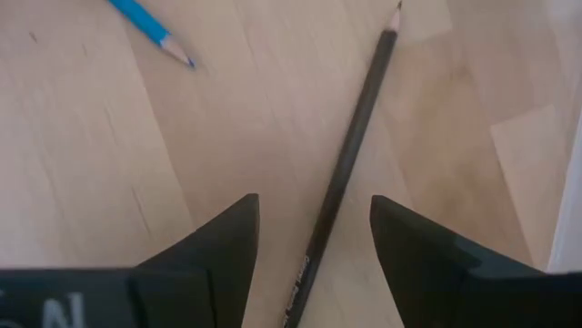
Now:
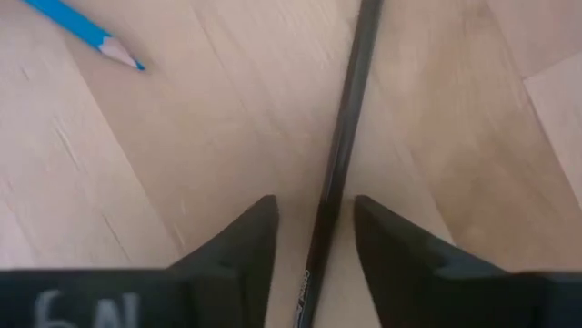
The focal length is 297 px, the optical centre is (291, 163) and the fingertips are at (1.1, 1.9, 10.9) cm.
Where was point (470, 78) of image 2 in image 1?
[451, 118]
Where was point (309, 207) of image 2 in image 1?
[313, 202]
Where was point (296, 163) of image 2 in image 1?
[308, 164]
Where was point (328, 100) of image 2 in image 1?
[342, 117]
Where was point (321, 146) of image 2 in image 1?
[332, 153]
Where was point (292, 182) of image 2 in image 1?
[304, 179]
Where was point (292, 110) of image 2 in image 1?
[311, 121]
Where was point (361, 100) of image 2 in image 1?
[368, 121]
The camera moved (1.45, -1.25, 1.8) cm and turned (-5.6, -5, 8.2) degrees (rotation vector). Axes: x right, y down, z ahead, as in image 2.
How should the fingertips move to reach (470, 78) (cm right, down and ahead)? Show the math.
In image 1: (451, 118)
Lens distortion: small
Without the rotation = (451, 118) rotated by (5.6, 5, -8.2) degrees = (480, 58)
Parallax in y = 58 - 78 = -20 px
Pixels from centre = 58 - 163 = -105 px
Depth = (focal length * move down - pixels from centre * move ahead) / parallax = (297 * (-1.25) - (-105) * 1.8) / (-20) = (-371.25 - (-189)) / (-20) = -182.25 / (-20) = 9.1 cm
Right of the camera = (x - centre x) * depth / focal length = (470 - 291) * 9.1 / 297 = 5.5 cm
Down from the camera = (y - centre y) * depth / focal length = (78 - 163) * 9.1 / 297 = -2.6 cm
From the fingertips = (right, down, depth) - fingertips = (5.5, -2.6, 9.1) - (1.1, 1.9, 10.9) = (4.4, -4.5, -1.8) cm
Between the fingers? no
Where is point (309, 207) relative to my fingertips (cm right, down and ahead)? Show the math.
In image 1: (313, 202)
Lens distortion: small
Without the rotation = (313, 202) rotated by (5.6, 5, -8.2) degrees = (342, 168)
Parallax in y = 168 - 207 = -39 px
Pixels from centre = 168 - 163 = 5 px
Depth = (focal length * move down - pixels from centre * move ahead) / parallax = (297 * (-1.25) - 5 * 1.8) / (-39) = (-371.25 - 9) / (-39) = -380.25 / (-39) = 9.8 cm
Right of the camera = (x - centre x) * depth / focal length = (309 - 291) * 9.8 / 297 = 0.6 cm
Down from the camera = (y - centre y) * depth / focal length = (207 - 163) * 9.8 / 297 = 1.5 cm
From the fingertips = (right, down, depth) - fingertips = (0.6, 1.5, 9.8) - (1.1, 1.9, 10.9) = (-0.5, -0.4, -1.1) cm
Between the fingers? yes
